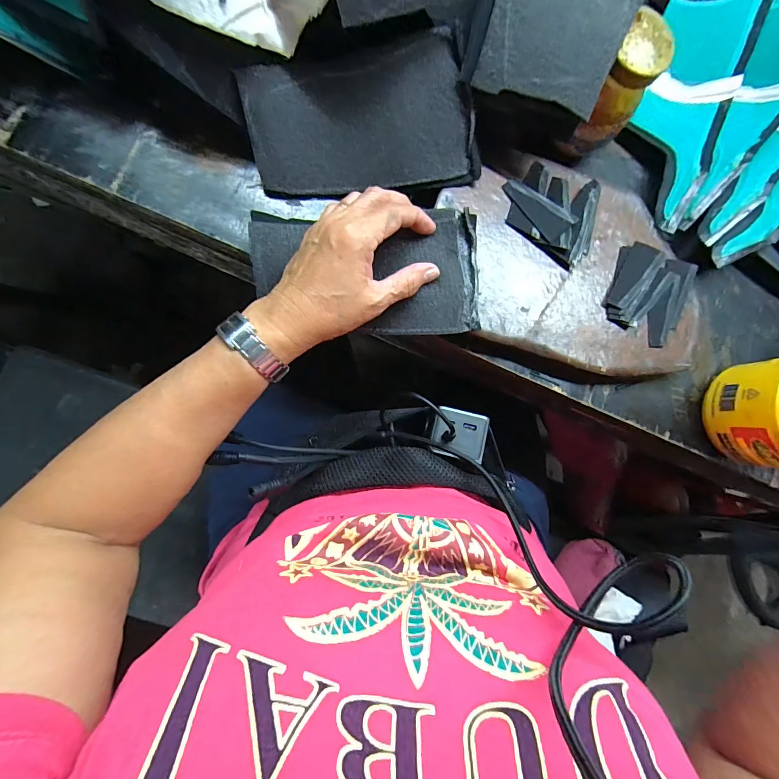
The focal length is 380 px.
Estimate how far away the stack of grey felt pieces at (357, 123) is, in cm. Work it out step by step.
Edge pixels: (252, 147), (469, 102)
True span ~ 17.6 cm
Apparent span = sqrt((469 - 252)**2 + (147 - 102)**2) = 222 px
Distance from the camera = focal length * true span / apparent span = 380 * 17.6 / 222 = 30.1 cm
